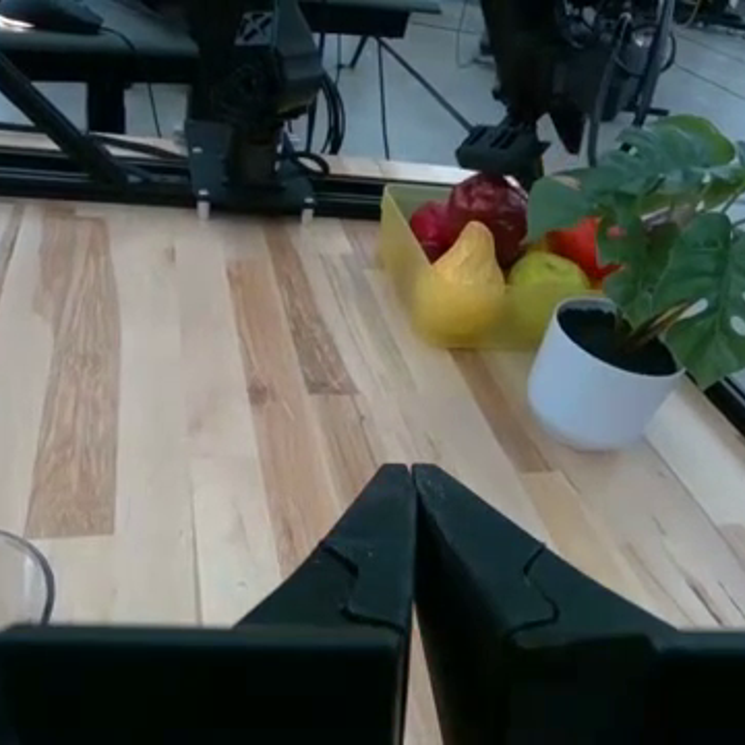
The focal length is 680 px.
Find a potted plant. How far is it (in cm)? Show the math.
Pixel: (725, 282)
Opposite edges: (625, 131), (724, 375)
Size in the image = √((724 − 625)² + (375 − 131)²) = 263 px
Physical size ≈ 15.5 cm
Depth = focal length × physical size ÷ size in the image = 680 × 15.5 ÷ 263 = 40.1 cm
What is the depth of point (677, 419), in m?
0.557
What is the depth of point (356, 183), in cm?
76.7
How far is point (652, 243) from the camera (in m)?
0.374
